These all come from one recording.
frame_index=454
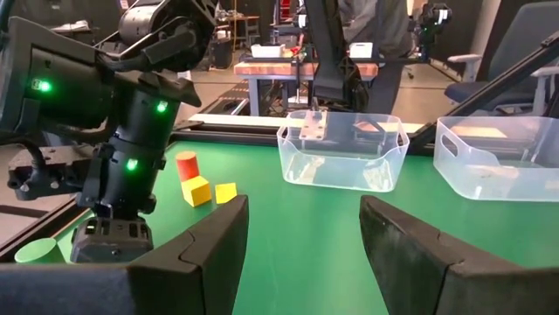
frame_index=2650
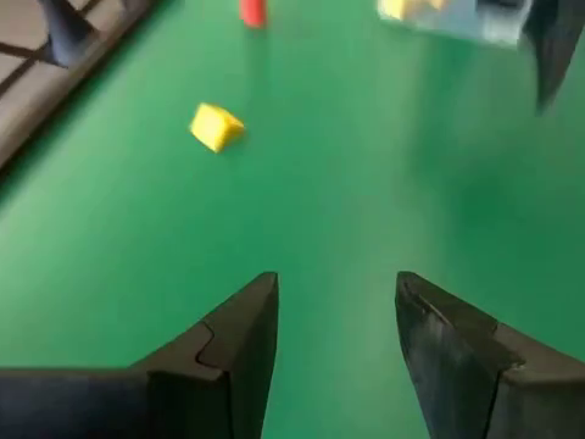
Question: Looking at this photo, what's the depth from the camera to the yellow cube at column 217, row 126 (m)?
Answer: 0.36 m.

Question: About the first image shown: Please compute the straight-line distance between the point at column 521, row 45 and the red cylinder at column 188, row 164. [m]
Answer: 2.45 m.

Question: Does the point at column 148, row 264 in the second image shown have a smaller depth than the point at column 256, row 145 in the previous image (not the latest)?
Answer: Yes.

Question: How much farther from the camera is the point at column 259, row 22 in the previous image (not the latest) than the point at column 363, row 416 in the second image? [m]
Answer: 4.53 m.

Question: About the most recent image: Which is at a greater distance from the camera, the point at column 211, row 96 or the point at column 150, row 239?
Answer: The point at column 211, row 96.

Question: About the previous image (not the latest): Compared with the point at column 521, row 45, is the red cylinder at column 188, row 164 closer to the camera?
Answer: Yes.

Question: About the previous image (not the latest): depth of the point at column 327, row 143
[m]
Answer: 0.55 m.

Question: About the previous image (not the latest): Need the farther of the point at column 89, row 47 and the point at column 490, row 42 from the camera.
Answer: The point at column 490, row 42.

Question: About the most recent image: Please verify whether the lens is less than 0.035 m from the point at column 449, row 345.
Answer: No.

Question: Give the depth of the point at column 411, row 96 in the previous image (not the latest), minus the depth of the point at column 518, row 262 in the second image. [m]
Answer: 3.23 m.

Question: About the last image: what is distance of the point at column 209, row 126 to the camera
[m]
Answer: 0.37 m.

